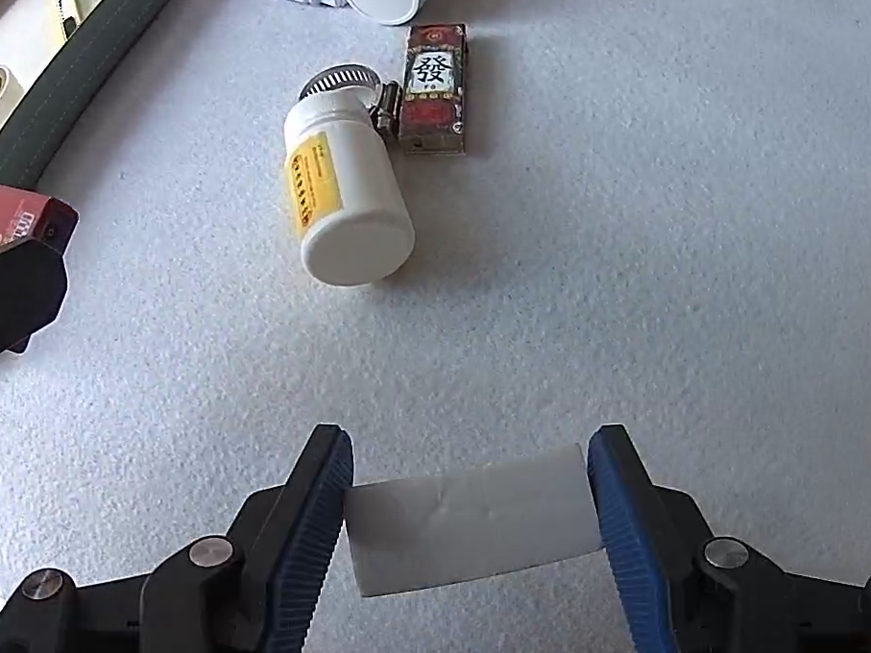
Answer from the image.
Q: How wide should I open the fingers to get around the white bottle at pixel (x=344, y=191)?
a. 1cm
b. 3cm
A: b
